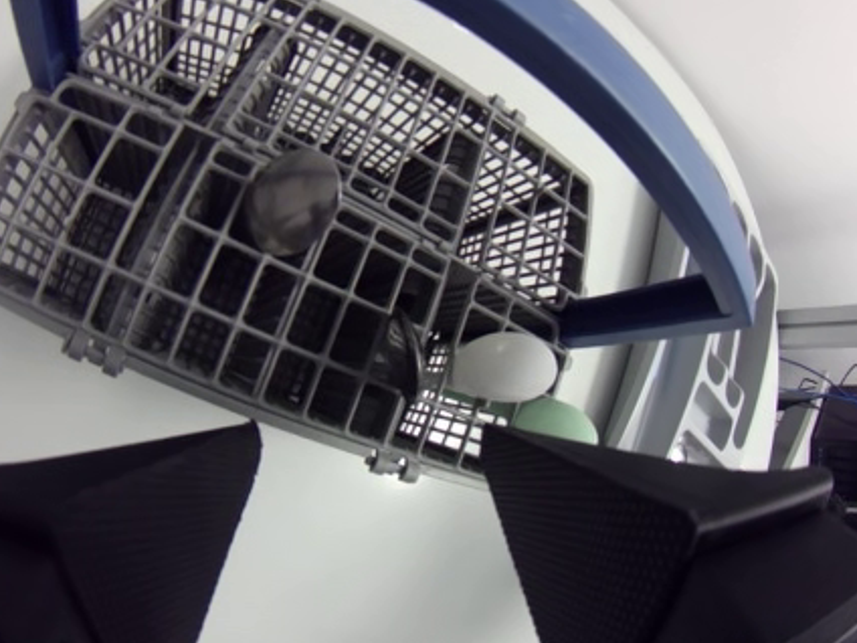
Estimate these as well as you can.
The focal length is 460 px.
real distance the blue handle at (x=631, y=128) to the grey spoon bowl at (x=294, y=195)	8.9 cm
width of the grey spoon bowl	3.3 cm
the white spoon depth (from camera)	13.7 cm
